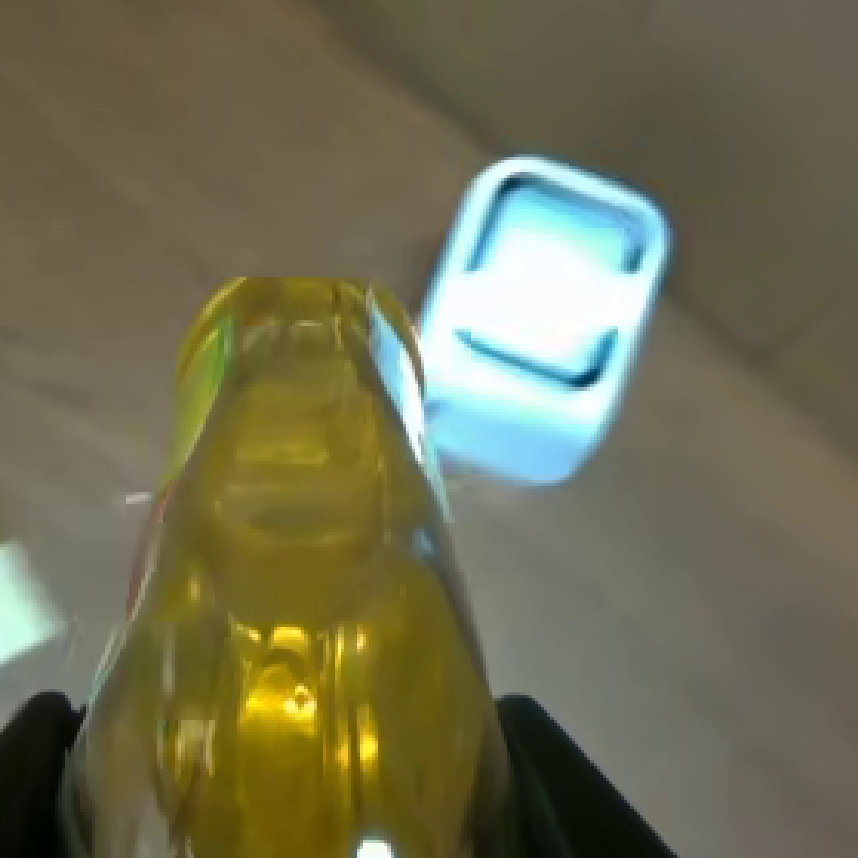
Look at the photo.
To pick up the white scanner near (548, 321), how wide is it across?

About 0.093 m

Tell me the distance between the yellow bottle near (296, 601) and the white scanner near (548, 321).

About 0.354 m

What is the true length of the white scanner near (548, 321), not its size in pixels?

About 0.141 m

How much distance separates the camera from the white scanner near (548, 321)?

About 0.425 m

